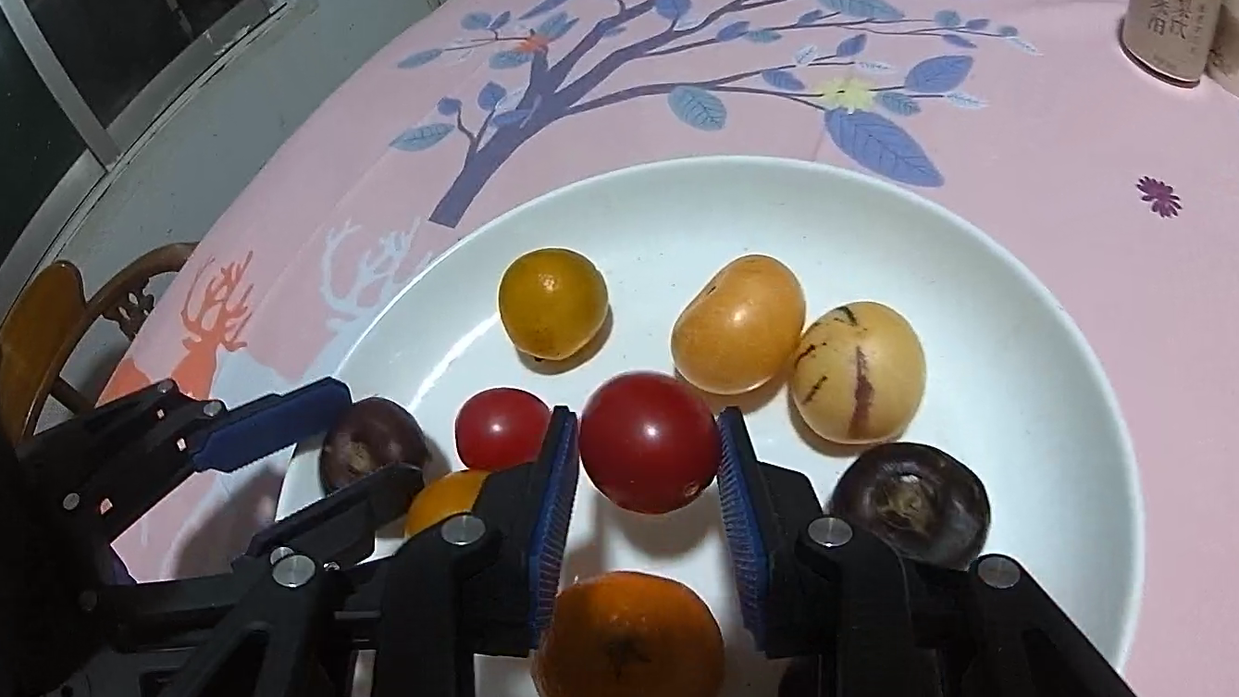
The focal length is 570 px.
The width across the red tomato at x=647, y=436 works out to 28 mm.
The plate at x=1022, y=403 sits 137 mm from the camera.
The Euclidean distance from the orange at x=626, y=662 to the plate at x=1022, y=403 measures 127 mm.
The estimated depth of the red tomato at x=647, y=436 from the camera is 108 mm.
